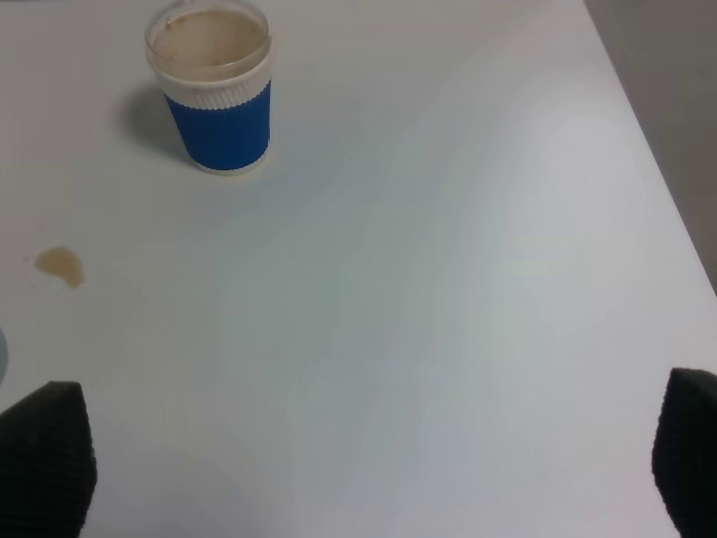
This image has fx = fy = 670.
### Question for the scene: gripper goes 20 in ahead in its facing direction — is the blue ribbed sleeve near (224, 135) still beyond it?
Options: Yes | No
No

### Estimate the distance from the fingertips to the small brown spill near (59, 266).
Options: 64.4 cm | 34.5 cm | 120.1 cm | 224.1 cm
34.5 cm

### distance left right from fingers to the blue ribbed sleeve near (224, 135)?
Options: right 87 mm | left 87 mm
left 87 mm

